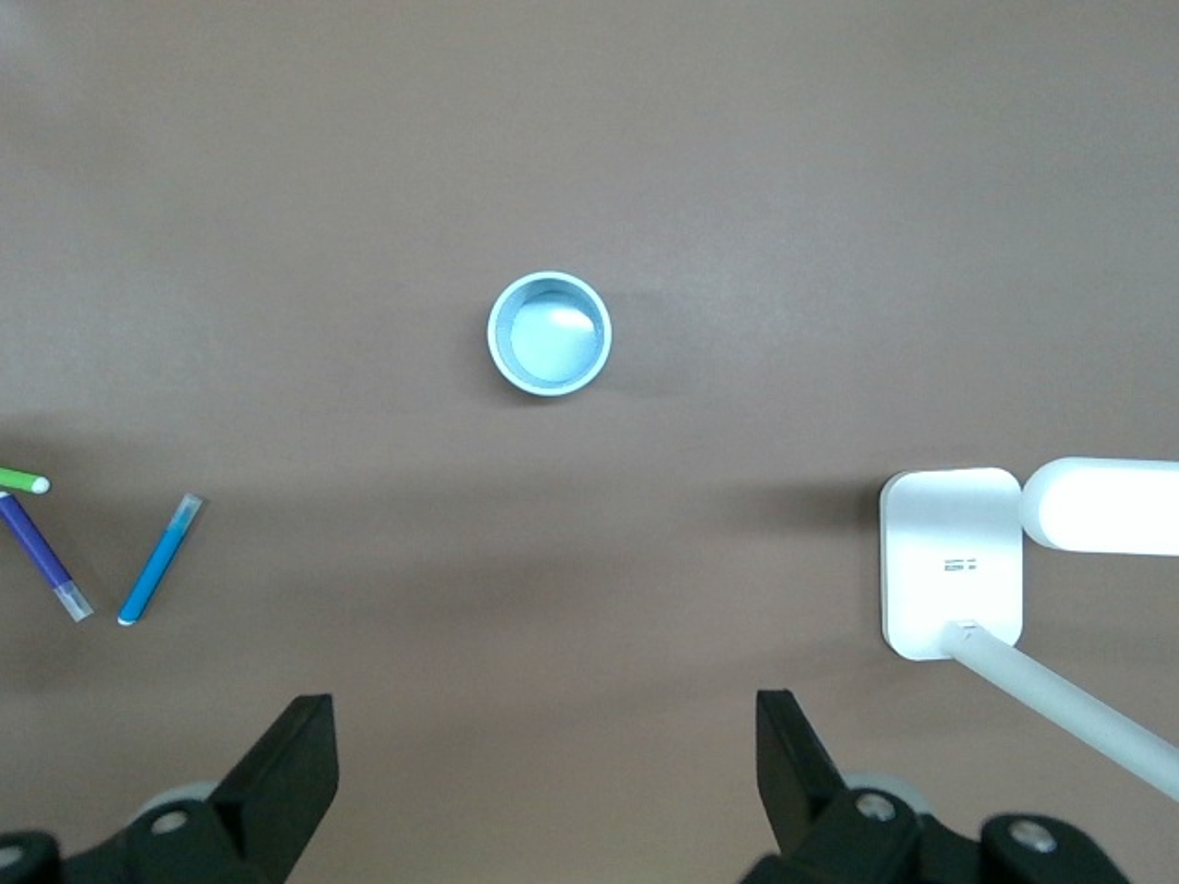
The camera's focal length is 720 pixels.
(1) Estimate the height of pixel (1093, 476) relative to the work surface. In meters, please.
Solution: It's 0.327 m up.
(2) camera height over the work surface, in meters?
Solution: It's 0.626 m up.
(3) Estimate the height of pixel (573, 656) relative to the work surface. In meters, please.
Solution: Its height is 0.000 m.
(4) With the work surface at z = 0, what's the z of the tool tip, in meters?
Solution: The tips are 0.469 m up.
